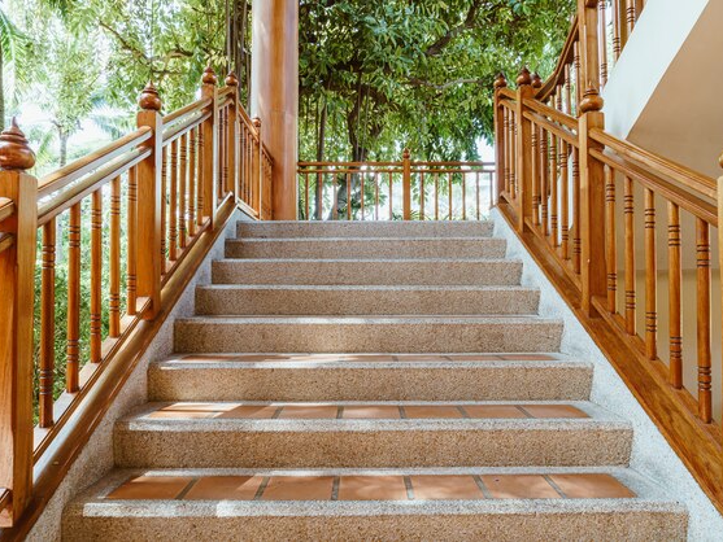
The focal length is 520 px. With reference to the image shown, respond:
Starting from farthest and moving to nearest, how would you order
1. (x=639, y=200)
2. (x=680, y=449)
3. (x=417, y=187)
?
(x=417, y=187), (x=639, y=200), (x=680, y=449)

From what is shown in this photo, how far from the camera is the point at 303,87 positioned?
5965 millimetres

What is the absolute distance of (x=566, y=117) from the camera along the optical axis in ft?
7.37

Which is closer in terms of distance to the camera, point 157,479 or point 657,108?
point 157,479

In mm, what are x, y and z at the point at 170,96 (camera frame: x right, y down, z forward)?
(-2331, -2134, 6367)

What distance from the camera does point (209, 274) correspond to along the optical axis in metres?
2.77

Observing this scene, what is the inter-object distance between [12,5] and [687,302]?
8.18 m

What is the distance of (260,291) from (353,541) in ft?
4.62

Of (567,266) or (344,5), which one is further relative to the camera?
(344,5)

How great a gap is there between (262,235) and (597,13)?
2.22m

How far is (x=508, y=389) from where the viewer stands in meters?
1.97

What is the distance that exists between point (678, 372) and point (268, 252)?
223 cm

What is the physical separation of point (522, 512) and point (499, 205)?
2.17m

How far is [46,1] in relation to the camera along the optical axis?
568 cm

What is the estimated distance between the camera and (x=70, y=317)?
1.54 metres

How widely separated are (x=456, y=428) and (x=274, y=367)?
0.72 m

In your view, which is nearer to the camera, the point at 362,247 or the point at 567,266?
the point at 567,266

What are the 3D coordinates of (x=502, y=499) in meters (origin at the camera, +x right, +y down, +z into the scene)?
(0.39, 0.63, 1.42)

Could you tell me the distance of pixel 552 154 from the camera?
252 cm

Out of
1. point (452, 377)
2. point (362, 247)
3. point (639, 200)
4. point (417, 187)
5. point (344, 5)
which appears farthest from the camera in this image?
point (417, 187)

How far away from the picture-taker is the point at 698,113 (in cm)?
211

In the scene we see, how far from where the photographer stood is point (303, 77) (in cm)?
586

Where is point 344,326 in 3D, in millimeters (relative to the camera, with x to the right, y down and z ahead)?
(-74, 242, 2273)
